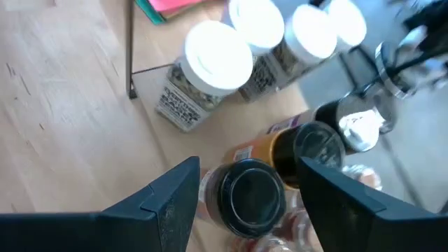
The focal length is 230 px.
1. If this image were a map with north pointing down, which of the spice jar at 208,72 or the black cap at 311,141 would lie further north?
The black cap.
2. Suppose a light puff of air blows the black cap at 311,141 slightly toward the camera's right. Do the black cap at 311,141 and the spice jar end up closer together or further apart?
Further apart.
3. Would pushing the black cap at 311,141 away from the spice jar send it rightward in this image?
Yes.
